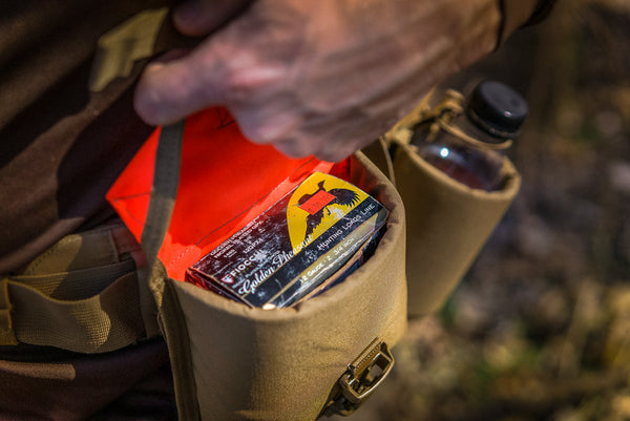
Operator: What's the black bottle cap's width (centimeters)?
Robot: 3.9 cm.
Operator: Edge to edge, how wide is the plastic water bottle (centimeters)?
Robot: 6.5 cm.
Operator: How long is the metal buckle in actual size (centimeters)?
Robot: 5.3 cm.
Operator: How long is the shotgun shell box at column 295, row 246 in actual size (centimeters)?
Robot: 10.1 cm.
